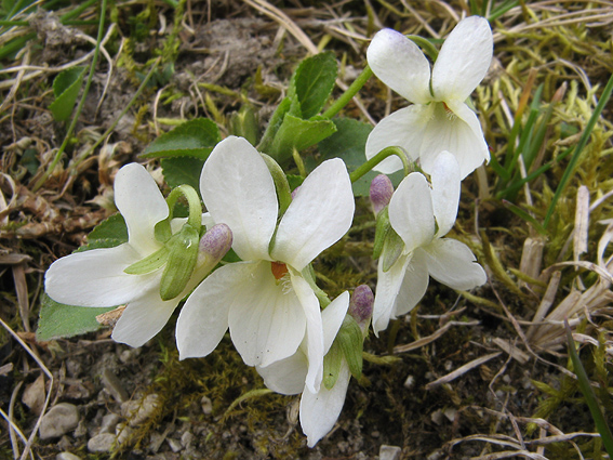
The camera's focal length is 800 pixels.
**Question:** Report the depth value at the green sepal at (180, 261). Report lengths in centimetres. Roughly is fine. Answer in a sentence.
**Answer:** I'd say 7 cm.

